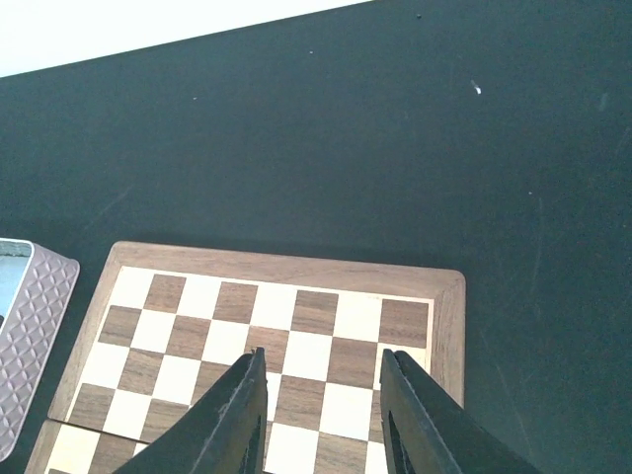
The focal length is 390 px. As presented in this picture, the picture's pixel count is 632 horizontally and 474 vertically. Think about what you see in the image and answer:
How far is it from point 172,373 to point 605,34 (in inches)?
18.22

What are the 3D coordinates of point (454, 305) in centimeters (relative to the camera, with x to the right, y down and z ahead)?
(9.4, 4.4, 25.3)

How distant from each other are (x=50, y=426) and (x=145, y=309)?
0.104 meters

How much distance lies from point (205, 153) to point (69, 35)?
30.2cm

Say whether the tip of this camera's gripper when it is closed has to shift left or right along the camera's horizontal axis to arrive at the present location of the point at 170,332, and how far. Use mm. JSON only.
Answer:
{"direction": "left", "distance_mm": 109}

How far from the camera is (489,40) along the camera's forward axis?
0.367 metres

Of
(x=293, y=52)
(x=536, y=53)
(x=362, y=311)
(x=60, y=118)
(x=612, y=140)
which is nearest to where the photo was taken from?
(x=362, y=311)

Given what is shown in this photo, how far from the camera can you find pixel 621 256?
26.6 centimetres

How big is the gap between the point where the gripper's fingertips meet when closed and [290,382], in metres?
0.172

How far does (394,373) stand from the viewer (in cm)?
8.1

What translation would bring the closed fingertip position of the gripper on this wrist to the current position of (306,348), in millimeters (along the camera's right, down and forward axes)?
(-6, 41, 167)

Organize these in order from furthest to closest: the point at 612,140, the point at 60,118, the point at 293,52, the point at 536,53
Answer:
the point at 60,118
the point at 293,52
the point at 536,53
the point at 612,140

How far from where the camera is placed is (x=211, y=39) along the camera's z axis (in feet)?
1.504

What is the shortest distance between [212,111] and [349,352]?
0.290m

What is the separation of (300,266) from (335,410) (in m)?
0.101

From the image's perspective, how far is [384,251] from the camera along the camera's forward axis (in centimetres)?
30.4

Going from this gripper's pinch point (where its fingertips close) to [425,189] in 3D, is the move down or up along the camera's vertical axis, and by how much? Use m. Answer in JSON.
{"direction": "up", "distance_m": 0.074}

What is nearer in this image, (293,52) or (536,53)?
(536,53)

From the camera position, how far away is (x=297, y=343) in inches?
10.44

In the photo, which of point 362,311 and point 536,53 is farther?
point 536,53

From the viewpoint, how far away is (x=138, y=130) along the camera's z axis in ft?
1.382

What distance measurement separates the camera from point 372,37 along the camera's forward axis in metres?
0.402

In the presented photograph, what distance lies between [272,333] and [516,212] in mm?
205

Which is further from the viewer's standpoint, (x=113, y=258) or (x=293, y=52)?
(x=293, y=52)

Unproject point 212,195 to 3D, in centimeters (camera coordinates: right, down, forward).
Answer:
(-9.3, -4.0, 36.3)

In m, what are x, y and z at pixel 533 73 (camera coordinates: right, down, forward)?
(0.198, -0.147, 0.341)

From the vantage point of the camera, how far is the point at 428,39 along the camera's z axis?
0.384m
